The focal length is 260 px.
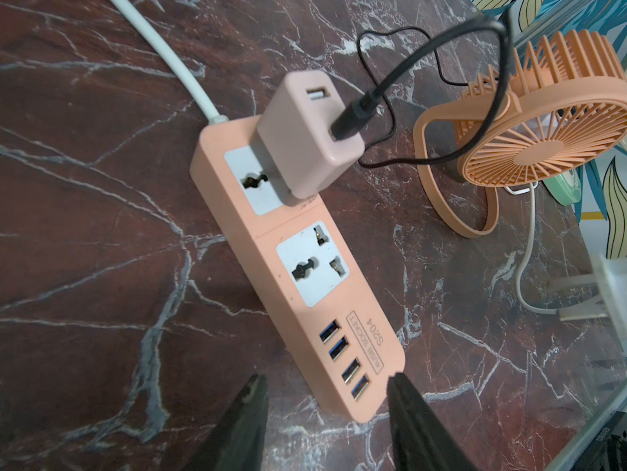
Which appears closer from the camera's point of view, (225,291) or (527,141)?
(225,291)

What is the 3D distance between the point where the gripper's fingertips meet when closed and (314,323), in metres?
0.036

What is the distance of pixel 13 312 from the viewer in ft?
0.344

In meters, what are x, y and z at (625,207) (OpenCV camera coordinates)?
(0.629, -0.053, 0.498)

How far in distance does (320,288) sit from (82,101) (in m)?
0.145

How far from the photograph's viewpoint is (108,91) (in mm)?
141

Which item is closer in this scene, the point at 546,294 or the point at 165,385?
the point at 165,385

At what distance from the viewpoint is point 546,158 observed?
0.239 m

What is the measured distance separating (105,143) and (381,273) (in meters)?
0.183

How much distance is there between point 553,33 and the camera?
60.5 cm

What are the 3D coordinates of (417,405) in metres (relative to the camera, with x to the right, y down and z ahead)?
(0.030, 0.046, 0.076)

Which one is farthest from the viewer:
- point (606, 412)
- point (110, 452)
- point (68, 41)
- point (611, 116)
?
point (606, 412)

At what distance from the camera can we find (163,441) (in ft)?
0.379

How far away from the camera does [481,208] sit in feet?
1.035

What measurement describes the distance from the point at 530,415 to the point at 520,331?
0.077 metres

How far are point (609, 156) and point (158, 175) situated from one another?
0.810 m

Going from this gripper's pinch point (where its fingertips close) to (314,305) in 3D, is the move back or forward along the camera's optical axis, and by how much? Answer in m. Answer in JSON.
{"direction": "forward", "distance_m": 0.038}

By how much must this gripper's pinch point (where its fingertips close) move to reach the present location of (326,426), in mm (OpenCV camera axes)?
(3, 52, 55)

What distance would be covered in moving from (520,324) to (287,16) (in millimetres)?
380

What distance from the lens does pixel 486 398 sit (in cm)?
22.8

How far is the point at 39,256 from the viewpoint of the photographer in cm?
11.2

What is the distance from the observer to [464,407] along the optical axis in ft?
0.691

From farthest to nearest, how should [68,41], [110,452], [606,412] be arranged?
1. [606,412]
2. [68,41]
3. [110,452]

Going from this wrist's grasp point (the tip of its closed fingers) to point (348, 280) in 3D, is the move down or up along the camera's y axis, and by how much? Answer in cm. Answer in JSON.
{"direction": "up", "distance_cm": 2.6}

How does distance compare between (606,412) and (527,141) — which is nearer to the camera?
(527,141)

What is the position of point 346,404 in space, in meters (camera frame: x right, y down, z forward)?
(0.016, 0.077, 0.127)

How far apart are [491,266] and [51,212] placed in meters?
0.363
